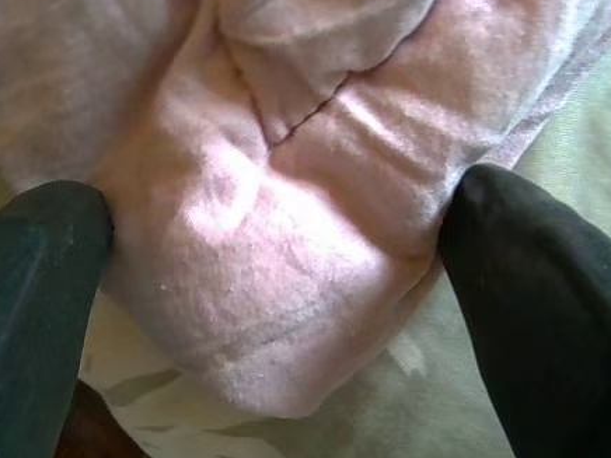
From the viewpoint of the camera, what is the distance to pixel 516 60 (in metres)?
0.084

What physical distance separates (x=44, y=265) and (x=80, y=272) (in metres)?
0.014

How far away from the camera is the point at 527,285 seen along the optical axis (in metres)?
0.075

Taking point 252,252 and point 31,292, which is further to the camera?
point 252,252

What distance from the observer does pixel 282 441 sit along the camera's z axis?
0.129 metres

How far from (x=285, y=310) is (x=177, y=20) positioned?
0.159 feet

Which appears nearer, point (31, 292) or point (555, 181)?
point (31, 292)

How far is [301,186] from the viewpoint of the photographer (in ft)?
0.303

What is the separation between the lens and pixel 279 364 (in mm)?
96

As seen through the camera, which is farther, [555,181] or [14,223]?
[555,181]

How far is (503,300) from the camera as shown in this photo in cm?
8.1

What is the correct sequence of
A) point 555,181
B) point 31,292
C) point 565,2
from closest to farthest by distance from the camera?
point 31,292 → point 565,2 → point 555,181

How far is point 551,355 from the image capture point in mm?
70

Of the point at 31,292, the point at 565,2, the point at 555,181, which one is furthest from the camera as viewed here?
the point at 555,181

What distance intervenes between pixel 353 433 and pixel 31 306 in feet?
0.269

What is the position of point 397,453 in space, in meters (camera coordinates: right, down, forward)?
(0.019, 0.048, 0.120)

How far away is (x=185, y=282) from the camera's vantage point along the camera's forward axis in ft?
0.289

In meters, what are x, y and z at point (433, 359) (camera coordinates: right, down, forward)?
(0.026, 0.027, 0.116)

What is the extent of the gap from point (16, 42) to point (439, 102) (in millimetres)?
64

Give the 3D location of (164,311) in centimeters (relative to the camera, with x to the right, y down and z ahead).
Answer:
(-2.4, 1.4, 9.1)

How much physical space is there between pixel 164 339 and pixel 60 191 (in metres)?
0.030

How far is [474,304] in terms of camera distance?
9.1cm

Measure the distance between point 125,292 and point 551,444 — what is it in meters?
0.069
